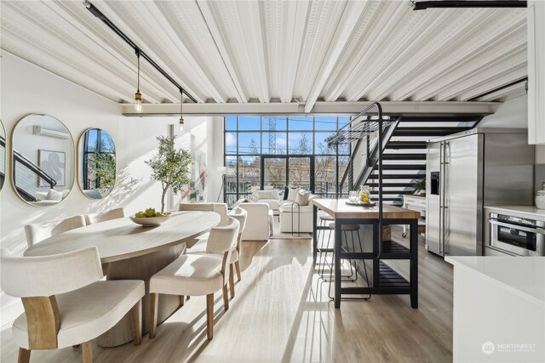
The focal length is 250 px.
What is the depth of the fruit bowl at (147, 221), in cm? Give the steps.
Endpoints: (130, 219), (169, 217)
True size ≈ 36.0 cm
Size in the image = √((169 − 130)² + (219 − 217)²) = 39 px
Depth = focal length × true size ÷ size in the image = 250 × 36.0 ÷ 39 = 230.8 cm
